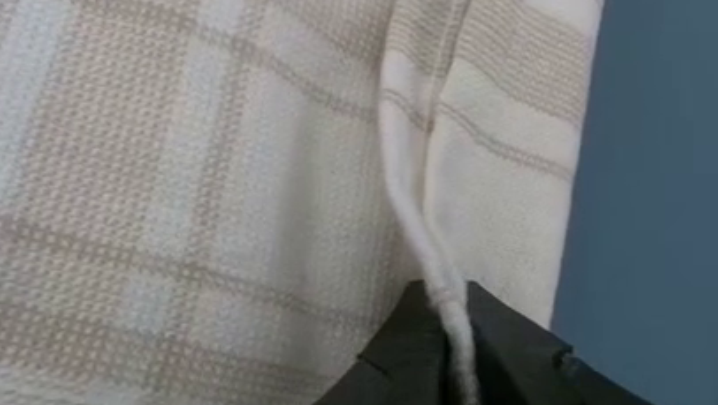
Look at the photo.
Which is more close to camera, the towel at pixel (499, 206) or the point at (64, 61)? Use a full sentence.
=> Looking at the towel at pixel (499, 206) and the point at (64, 61), what sits nearer the lens is the point at (64, 61).
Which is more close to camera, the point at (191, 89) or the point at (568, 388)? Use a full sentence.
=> Looking at the point at (191, 89) and the point at (568, 388), what sits nearer the lens is the point at (568, 388).
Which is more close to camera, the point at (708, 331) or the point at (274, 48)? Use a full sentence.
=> Looking at the point at (708, 331) and the point at (274, 48), what sits nearer the lens is the point at (274, 48).
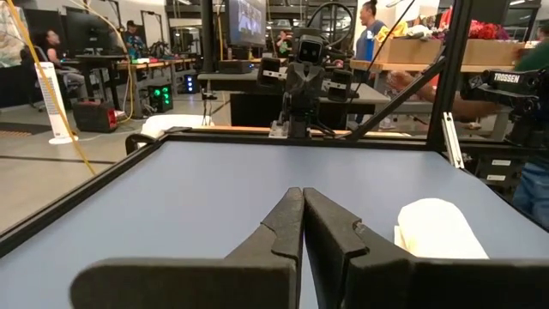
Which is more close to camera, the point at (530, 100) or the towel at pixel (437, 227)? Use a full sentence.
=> Looking at the point at (530, 100) and the towel at pixel (437, 227), what sits nearer the lens is the towel at pixel (437, 227).
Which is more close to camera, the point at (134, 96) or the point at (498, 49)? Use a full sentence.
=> Looking at the point at (134, 96) and the point at (498, 49), what sits nearer the lens is the point at (498, 49).
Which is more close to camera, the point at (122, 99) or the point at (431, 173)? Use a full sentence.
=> Looking at the point at (122, 99) and the point at (431, 173), what sits nearer the lens is the point at (431, 173).
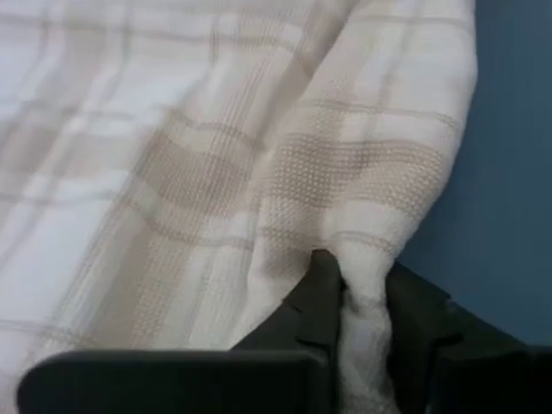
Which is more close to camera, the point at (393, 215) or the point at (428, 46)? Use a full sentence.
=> Looking at the point at (393, 215) and the point at (428, 46), what sits nearer the lens is the point at (393, 215).
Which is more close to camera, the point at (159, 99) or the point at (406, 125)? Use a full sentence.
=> Looking at the point at (159, 99) and the point at (406, 125), what sits nearer the lens is the point at (406, 125).
